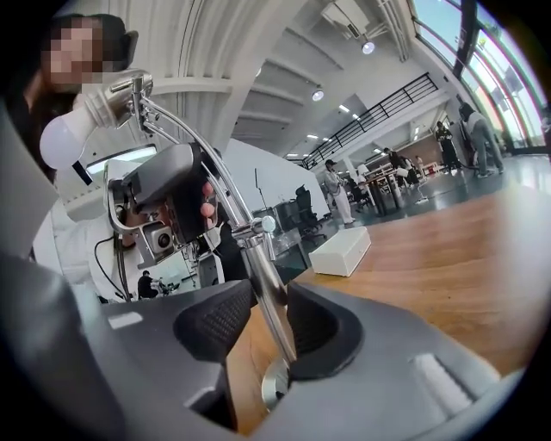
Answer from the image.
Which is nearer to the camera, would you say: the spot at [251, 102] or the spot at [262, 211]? the spot at [262, 211]
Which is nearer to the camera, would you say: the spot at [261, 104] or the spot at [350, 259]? the spot at [350, 259]
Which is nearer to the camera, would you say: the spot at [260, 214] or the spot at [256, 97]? the spot at [260, 214]
